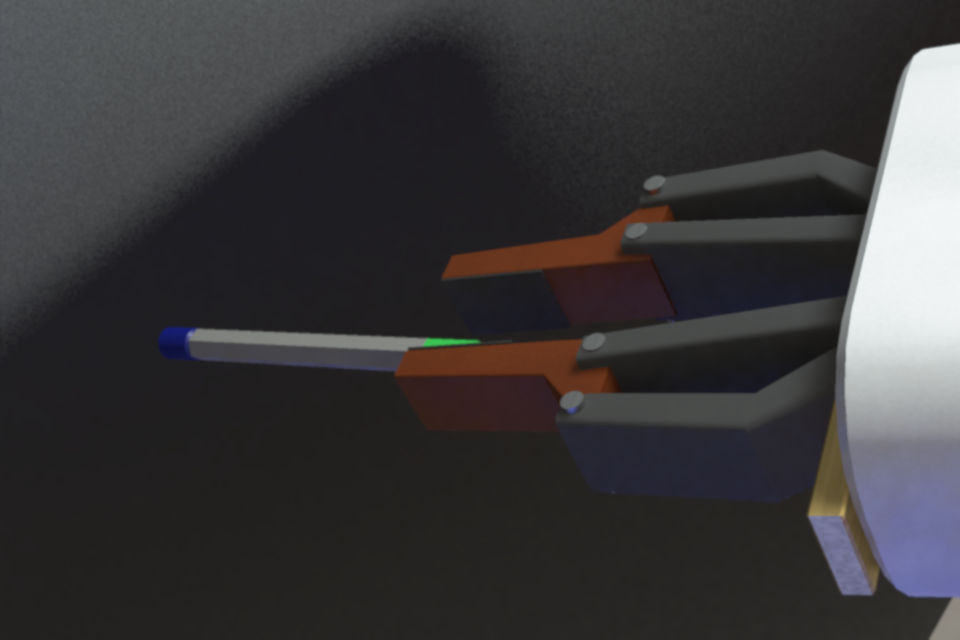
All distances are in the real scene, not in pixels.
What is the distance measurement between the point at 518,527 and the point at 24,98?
35.7cm

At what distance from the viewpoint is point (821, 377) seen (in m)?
0.262

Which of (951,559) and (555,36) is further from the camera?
(555,36)

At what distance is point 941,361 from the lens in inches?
9.07

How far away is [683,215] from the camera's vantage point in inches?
12.60

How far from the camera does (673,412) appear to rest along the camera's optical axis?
0.271 metres

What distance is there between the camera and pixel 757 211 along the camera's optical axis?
0.314m

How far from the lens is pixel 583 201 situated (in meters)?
0.534

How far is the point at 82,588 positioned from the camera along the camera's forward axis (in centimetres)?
46.9

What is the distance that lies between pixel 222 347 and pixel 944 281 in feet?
0.594

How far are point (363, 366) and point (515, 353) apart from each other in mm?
47

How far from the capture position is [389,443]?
0.541 metres

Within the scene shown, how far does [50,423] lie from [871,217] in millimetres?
245

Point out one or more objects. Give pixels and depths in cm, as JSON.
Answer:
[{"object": "pencil", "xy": [291, 348], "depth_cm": 34.8}]

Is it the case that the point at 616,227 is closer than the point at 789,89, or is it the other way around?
the point at 616,227

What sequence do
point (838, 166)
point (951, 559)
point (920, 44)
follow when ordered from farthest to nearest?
1. point (920, 44)
2. point (838, 166)
3. point (951, 559)

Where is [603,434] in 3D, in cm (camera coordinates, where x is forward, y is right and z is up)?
(27.8, 2.2, -2.1)

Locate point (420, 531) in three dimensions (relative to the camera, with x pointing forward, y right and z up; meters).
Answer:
(0.596, -0.023, -0.082)
